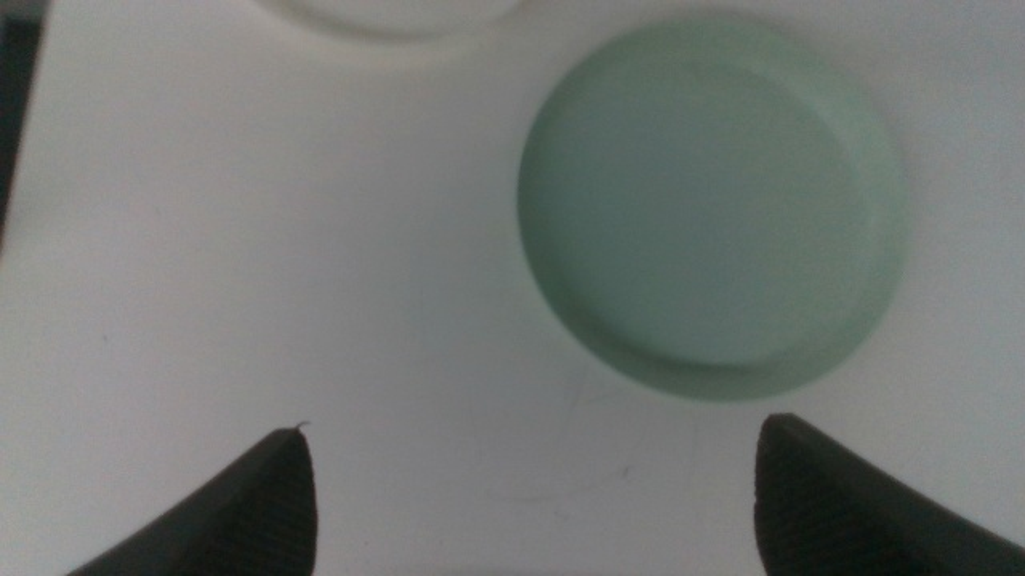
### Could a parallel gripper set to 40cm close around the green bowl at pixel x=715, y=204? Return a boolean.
True

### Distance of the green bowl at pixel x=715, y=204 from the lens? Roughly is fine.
Around 0.35m.

